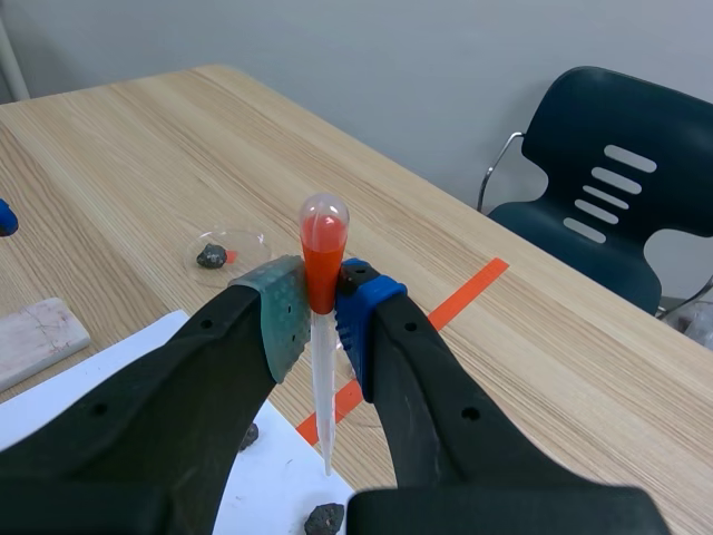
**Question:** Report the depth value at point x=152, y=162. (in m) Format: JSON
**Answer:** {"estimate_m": 0.58}

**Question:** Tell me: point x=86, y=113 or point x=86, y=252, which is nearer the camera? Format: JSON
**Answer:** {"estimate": "point x=86, y=252"}

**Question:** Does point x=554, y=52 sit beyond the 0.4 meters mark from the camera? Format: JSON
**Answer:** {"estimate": true}

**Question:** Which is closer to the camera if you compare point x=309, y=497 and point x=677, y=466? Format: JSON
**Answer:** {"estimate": "point x=309, y=497"}

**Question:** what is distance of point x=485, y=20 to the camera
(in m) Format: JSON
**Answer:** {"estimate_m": 0.93}

